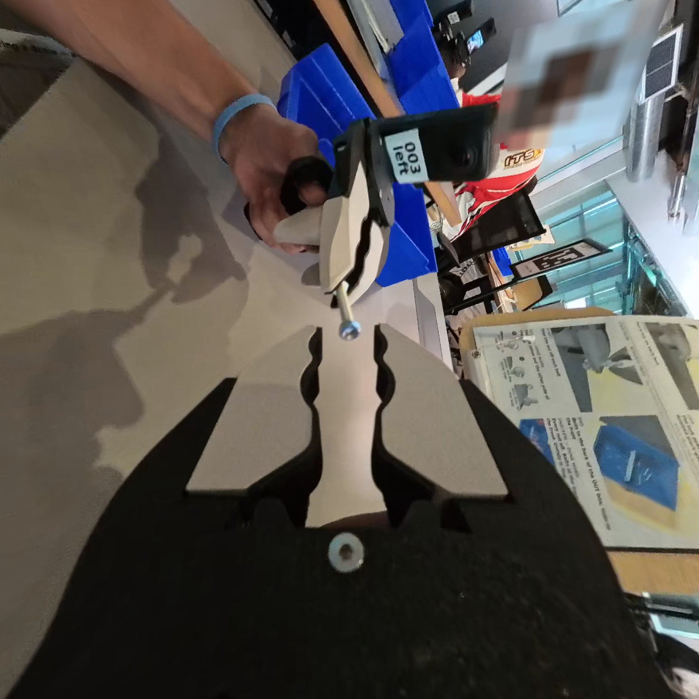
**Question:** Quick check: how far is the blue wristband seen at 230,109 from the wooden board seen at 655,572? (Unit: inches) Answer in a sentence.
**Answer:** A straight line from the blue wristband seen at 230,109 to the wooden board seen at 655,572 would be 23.3 in long.

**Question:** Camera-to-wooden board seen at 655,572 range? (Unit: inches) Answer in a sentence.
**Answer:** From the lens, the wooden board seen at 655,572 is about 11.9 in away.

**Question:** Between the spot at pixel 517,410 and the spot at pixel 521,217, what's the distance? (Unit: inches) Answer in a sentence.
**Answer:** A string stretched from the spot at pixel 517,410 to the spot at pixel 521,217 would measure 60.0 in.

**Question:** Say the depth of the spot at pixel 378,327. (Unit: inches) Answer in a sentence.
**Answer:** In camera coordinates, the spot at pixel 378,327 has a depth of 4.8 in.

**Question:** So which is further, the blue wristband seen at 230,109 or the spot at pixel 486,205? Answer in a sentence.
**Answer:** In this photo, of the blue wristband seen at 230,109 and the spot at pixel 486,205, the more distant one is the spot at pixel 486,205.

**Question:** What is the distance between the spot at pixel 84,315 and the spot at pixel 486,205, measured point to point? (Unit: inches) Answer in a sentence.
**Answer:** distance from the spot at pixel 84,315 to the spot at pixel 486,205 is roughly 60.2 in

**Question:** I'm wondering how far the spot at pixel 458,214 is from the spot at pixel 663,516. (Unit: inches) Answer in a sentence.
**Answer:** The distance from the spot at pixel 663,516 to the spot at pixel 458,214 is 32.9 in.

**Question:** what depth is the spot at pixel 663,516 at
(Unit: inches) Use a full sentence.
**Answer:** The distance from the camera to the spot at pixel 663,516 comes out to 12.6 in.

